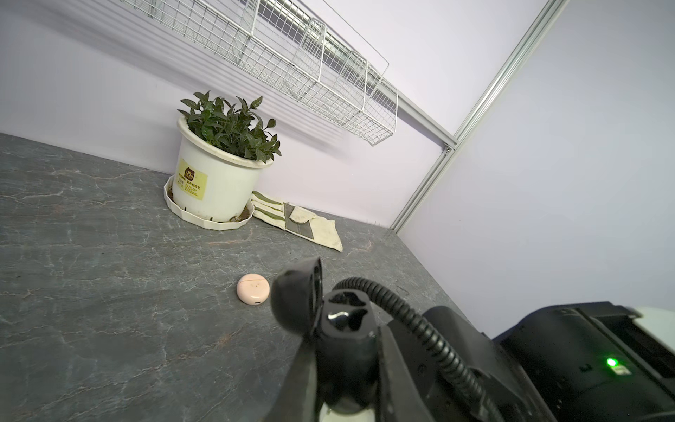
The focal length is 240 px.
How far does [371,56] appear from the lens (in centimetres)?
57.3

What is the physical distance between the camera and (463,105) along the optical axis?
81.8 cm

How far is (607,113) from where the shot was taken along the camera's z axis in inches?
24.01

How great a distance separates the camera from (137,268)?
1.030 feet

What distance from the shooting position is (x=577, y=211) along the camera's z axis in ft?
2.027

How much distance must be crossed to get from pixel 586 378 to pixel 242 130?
473 mm

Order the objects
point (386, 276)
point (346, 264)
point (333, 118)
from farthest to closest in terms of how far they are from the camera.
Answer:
1. point (386, 276)
2. point (346, 264)
3. point (333, 118)

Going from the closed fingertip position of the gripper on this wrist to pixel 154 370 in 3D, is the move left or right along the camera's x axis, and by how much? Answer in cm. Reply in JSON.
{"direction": "left", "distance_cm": 19.2}

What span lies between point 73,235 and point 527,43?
1174mm

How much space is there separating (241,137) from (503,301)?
2.624 ft

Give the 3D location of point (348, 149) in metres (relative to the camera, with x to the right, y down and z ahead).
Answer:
(0.020, -0.166, 0.722)

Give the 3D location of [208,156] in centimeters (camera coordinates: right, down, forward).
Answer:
(-21.6, -7.8, 38.3)

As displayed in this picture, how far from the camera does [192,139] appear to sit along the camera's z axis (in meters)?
0.367

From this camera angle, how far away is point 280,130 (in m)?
0.599

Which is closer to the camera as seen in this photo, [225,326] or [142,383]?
[142,383]

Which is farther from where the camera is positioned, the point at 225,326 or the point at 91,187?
the point at 91,187

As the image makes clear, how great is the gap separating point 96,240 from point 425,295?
2.291 ft

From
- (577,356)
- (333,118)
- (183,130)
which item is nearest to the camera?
(577,356)

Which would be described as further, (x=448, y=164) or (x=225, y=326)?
(x=448, y=164)

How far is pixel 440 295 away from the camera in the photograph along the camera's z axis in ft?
2.388

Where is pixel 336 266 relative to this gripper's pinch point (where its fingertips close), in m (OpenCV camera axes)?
(-0.011, 0.078, 0.465)

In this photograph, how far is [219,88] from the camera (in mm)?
492

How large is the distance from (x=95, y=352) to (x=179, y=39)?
0.464m

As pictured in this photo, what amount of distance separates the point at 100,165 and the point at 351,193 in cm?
61.2

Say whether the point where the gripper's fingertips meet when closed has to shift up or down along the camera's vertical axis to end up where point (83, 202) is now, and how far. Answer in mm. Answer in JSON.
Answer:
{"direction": "up", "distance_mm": 58}

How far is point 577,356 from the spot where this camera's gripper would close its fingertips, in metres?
0.149

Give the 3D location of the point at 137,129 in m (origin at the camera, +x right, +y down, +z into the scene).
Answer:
(-0.399, -0.142, 0.462)
